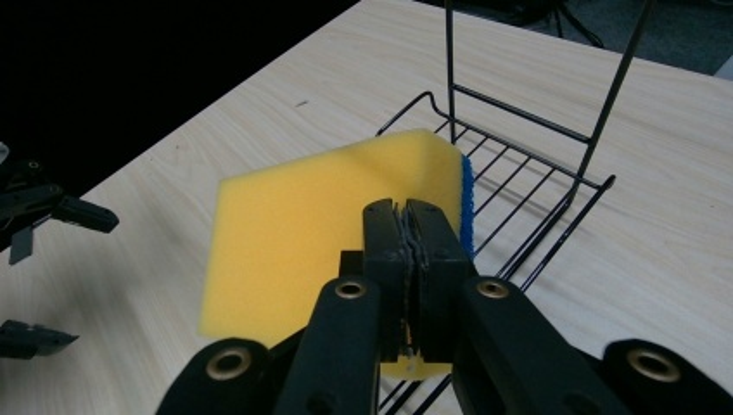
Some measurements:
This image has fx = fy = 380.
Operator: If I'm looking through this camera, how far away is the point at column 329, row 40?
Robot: 48.8 centimetres
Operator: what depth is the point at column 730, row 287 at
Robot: 21.7 centimetres
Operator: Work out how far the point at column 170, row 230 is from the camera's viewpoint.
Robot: 35.2 centimetres
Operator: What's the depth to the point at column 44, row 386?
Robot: 28.6 centimetres
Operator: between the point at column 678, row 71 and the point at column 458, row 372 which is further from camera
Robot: the point at column 678, row 71
